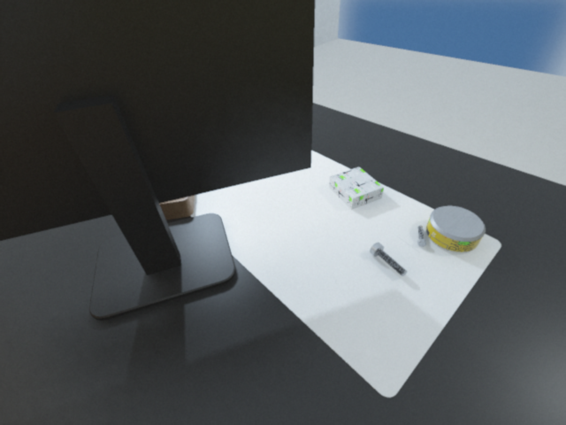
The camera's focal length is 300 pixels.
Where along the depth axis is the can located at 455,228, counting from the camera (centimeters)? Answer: 49.3
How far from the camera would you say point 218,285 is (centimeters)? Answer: 47.1
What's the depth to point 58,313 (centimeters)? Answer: 45.0
